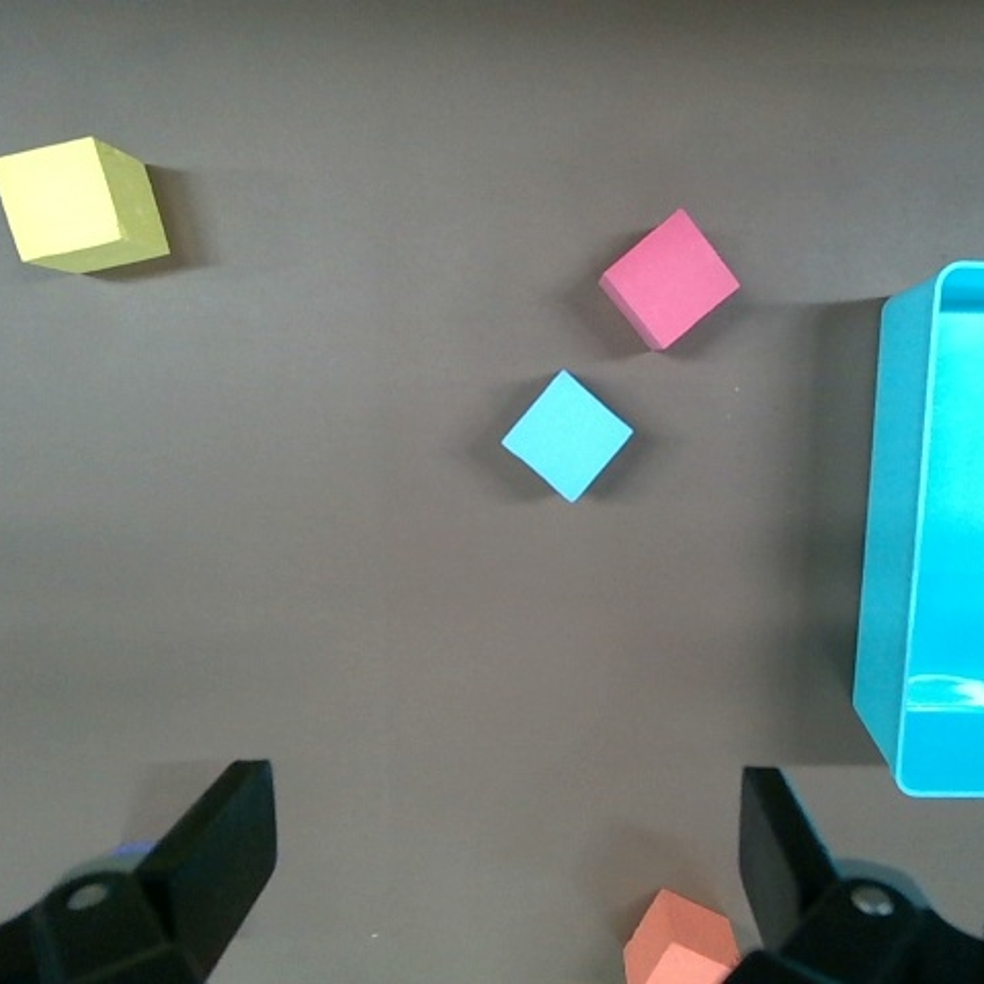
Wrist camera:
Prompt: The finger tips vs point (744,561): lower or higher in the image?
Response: The finger tips are lower in the image.

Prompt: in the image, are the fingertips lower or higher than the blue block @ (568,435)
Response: The fingertips are lower in the image.

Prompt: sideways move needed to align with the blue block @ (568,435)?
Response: Lining my fingers up with the blue block @ (568,435) takes a sideways move of 0.015 m right.

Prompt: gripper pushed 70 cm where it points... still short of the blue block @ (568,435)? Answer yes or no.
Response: no

